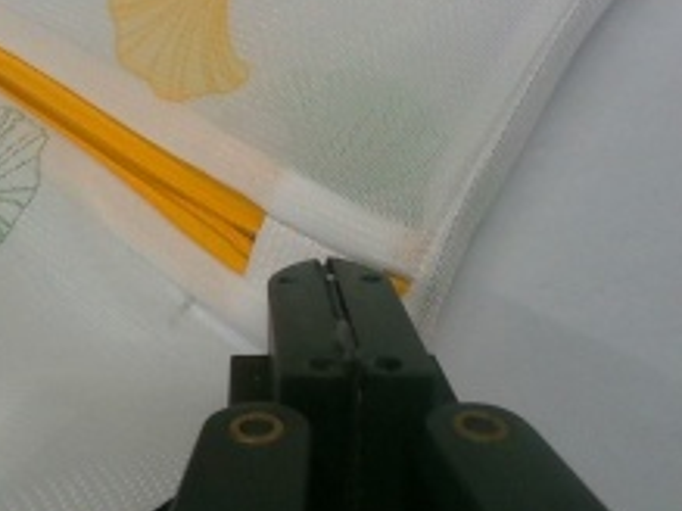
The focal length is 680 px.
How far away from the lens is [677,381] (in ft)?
0.334

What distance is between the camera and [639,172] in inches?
4.51

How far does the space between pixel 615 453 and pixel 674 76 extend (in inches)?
2.48

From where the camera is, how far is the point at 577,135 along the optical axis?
111mm

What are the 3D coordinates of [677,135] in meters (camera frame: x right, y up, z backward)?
(0.053, 0.019, -0.116)

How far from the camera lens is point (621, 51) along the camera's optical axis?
0.400 feet

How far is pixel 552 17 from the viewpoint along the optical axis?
0.115m

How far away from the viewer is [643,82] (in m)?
0.120

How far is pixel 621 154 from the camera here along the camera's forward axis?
0.385ft

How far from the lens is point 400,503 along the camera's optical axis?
0.076m

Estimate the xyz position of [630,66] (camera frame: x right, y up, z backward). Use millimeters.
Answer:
(49, 32, -122)

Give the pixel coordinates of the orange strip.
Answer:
(123, 148)
